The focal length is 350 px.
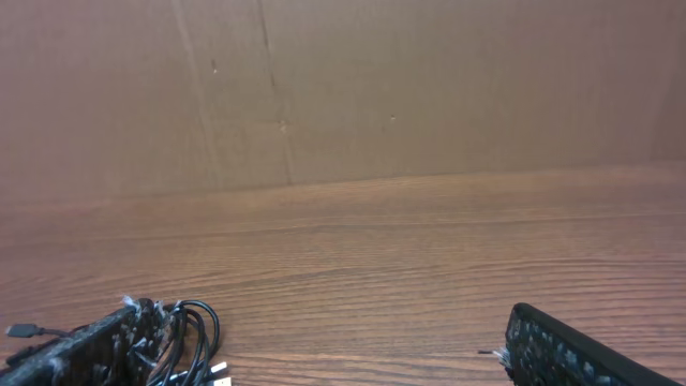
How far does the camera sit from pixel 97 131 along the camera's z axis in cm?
65.3

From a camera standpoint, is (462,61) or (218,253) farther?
(462,61)

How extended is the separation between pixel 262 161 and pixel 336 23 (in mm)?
268

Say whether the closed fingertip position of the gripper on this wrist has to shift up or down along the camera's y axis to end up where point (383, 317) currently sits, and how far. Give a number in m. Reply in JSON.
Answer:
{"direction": "down", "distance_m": 0.088}

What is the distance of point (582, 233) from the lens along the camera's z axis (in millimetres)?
415

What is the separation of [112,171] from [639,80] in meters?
0.930

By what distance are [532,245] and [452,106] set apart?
0.845 ft

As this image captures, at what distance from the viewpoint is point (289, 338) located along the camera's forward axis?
1.072 ft

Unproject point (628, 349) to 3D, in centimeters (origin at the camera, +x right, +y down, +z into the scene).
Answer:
(22.9, 12.5, 27.3)

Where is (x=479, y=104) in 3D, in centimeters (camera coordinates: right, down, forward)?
(22.5, -14.0, 55.8)

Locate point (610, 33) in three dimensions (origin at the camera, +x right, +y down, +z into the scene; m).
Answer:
(0.392, -0.228, 0.499)

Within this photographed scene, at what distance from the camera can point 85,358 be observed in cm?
6.5

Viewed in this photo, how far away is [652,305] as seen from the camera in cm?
30.9

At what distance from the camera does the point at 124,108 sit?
628 millimetres

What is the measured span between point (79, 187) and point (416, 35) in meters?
0.716

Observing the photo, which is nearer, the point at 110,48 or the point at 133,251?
the point at 133,251

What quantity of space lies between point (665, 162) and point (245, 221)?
0.680 m

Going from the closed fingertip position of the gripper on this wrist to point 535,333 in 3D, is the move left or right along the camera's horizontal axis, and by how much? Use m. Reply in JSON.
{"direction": "right", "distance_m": 0.047}

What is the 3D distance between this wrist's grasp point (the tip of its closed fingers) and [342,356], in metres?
0.233

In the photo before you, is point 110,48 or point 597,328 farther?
point 110,48

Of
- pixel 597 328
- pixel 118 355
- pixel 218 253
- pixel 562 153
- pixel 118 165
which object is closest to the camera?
pixel 118 355

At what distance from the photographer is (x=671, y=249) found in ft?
1.217

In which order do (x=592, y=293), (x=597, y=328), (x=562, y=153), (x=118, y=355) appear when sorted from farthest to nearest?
1. (x=562, y=153)
2. (x=592, y=293)
3. (x=597, y=328)
4. (x=118, y=355)

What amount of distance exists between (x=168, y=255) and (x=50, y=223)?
1.088 feet

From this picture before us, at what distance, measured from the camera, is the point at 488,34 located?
51.5 cm

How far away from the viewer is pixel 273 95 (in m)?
0.588

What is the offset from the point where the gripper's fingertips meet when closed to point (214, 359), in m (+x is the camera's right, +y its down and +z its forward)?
(-0.114, 0.119, 0.220)
